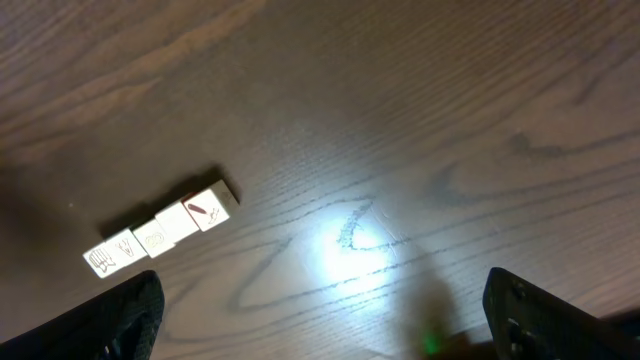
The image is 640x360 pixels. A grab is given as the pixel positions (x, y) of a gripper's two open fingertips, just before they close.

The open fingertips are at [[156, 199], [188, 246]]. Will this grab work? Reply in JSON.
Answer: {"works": true}

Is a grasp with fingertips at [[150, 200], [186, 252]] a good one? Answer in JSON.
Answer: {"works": true}

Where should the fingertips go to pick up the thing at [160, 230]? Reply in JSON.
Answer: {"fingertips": [[152, 204], [182, 249]]}

